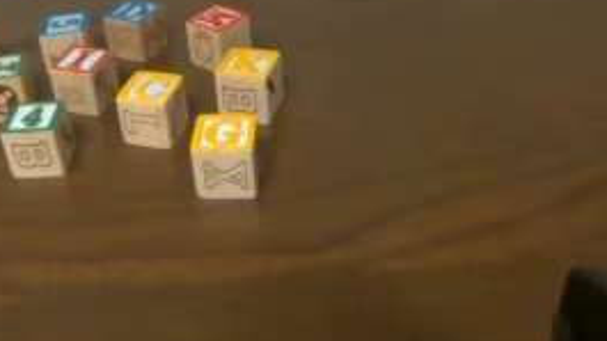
I'd like the distance from the camera to the surface at 479,108. Use mm. Return JSON.
Answer:
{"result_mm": 421}
the depth at the surface at 390,236? Use mm. Return JSON.
Answer:
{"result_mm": 348}
Distance from camera to the surface at 456,28: does it exceed 200 millimetres? Return JSON.
Answer:
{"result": true}
How far does the camera sit from the surface at 527,62? Use mm. Return JSON.
Answer:
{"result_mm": 454}
